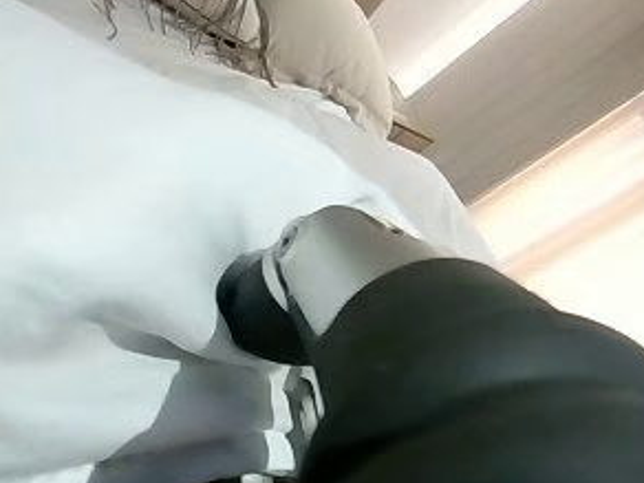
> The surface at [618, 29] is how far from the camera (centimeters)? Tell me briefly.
From where the picture was taken, the surface at [618, 29] is about 276.7 cm away.
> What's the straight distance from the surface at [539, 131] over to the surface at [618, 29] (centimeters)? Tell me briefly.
Straight-line distance, the surface at [539, 131] to the surface at [618, 29]: 42.7 cm.
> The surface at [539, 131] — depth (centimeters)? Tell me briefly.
From where the picture was taken, the surface at [539, 131] is about 296.7 cm away.
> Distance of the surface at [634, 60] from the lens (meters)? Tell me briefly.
The estimated depth of the surface at [634, 60] from the camera is 2.745 m.
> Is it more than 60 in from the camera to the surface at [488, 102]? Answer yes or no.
Yes.
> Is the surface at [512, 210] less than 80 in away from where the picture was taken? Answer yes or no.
No.
